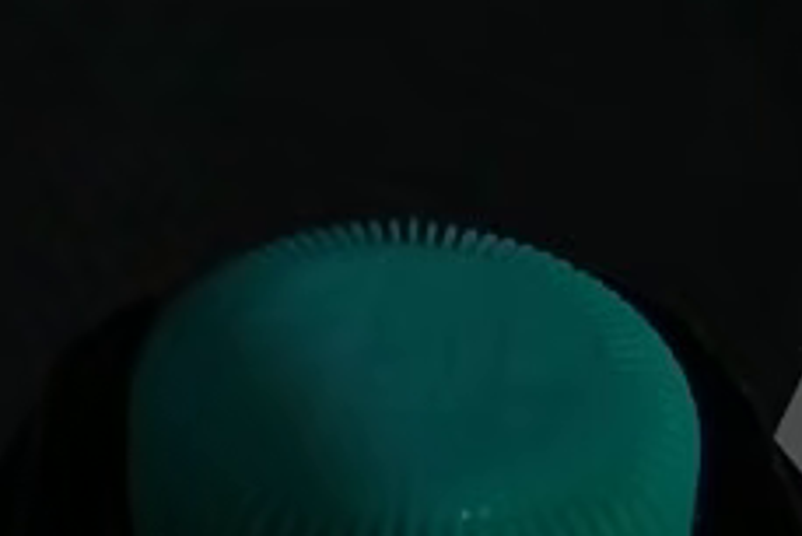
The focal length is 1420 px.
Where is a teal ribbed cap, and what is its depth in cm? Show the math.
Position in the image: (415, 443)
Edges: (134, 509), (691, 509)
Span in pixels = 691 - 134 = 557 px
Actual span ≈ 2.7 cm
Depth = focal length * actual span / span in pixels = 1420 * 2.7 / 557 = 6.9 cm
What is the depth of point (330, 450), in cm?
6.7
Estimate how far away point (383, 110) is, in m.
0.63
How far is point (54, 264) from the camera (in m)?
0.63
